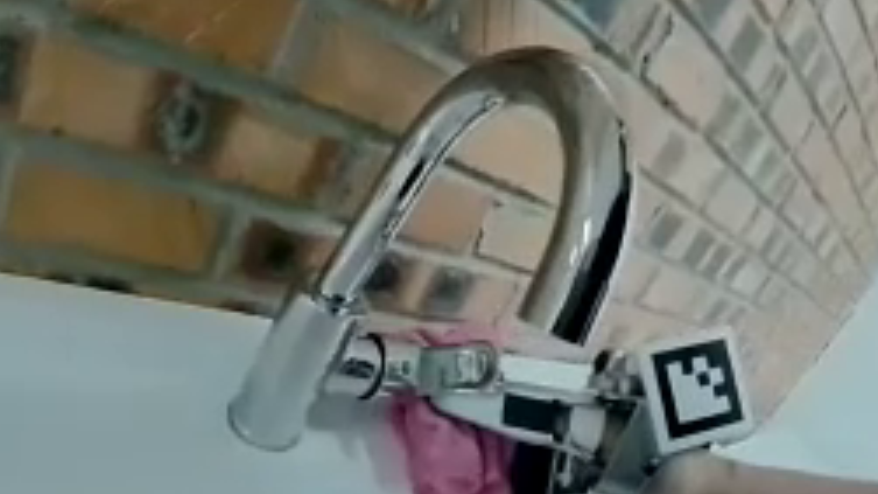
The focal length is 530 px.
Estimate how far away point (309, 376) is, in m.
0.29
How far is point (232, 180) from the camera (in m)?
0.29
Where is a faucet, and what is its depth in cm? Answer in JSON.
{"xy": [596, 194], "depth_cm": 14.6}
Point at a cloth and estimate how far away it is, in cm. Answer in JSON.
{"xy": [445, 464], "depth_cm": 30.9}
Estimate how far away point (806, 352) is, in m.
1.03
